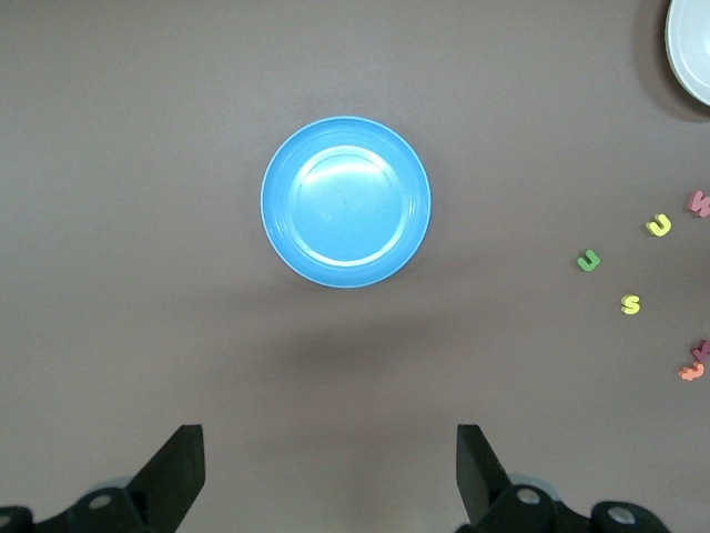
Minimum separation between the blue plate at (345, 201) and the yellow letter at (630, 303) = 28 cm
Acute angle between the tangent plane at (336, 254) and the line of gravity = 86 deg
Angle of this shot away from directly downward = 10 deg
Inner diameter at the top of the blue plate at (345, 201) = 19 cm
